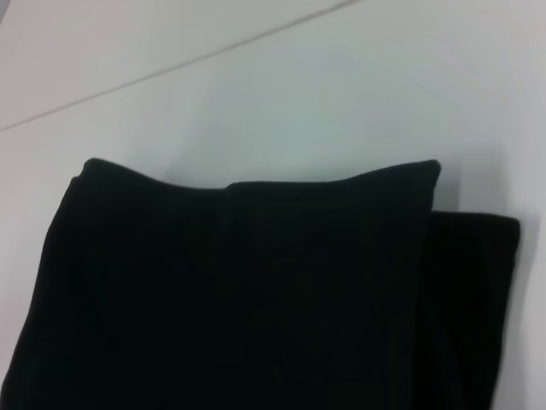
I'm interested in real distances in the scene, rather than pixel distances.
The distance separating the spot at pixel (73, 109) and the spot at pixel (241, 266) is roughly 12.1 inches.
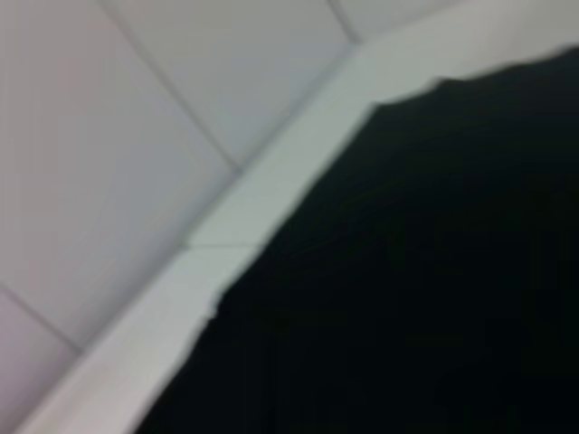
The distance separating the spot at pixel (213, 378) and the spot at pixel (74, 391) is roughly 11.1 inches.
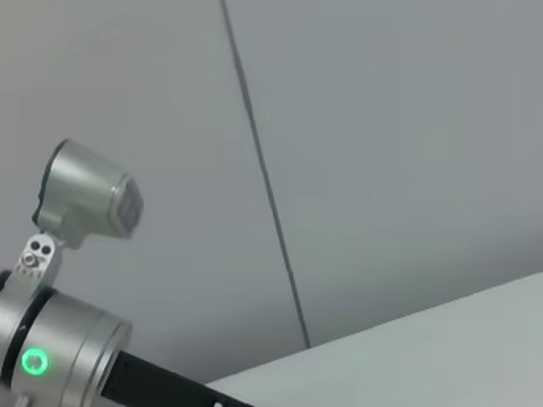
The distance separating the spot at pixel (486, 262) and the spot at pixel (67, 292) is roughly 13.9 inches.
